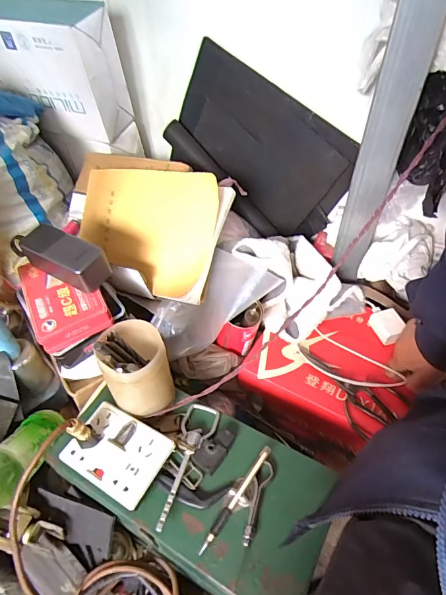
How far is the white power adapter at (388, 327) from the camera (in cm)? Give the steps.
Endpoints: (372, 313), (394, 342)
Physical size ≈ 6.2 cm
Size in the image = √((394 − 372)² + (342 − 313)²) = 36 px
Focal length ≈ 390 px
Depth = focal length × physical size ÷ size in the image = 390 × 6.2 ÷ 36 = 67.2 cm
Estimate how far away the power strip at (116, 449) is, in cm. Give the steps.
Endpoints: (66, 428), (151, 483)
Physical size ≈ 11.9 cm
Size in the image = √((151 − 66)² + (483 − 428)²) = 101 px
Depth = focal length × physical size ÷ size in the image = 390 × 11.9 ÷ 101 = 46.0 cm
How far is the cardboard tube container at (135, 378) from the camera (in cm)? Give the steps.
Endpoints: (118, 322), (153, 414)
Physical size ≈ 12.1 cm
Size in the image = √((153 − 118)² + (414 − 322)²) = 98 px
Depth = focal length × physical size ÷ size in the image = 390 × 12.1 ÷ 98 = 48.2 cm
